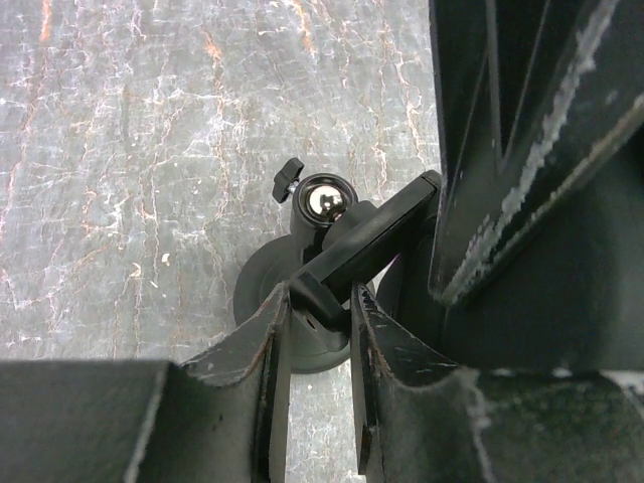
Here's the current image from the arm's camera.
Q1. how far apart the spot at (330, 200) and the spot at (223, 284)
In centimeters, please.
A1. roughly 19.3 cm

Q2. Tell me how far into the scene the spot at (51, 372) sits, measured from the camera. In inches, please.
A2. roughly 1.3 in

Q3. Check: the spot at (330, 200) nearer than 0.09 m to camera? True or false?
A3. false

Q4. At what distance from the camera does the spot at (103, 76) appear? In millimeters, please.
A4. roughly 384 mm

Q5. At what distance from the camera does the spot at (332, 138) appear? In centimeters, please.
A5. roughly 38.2 cm

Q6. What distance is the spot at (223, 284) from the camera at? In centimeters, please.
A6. roughly 32.0 cm

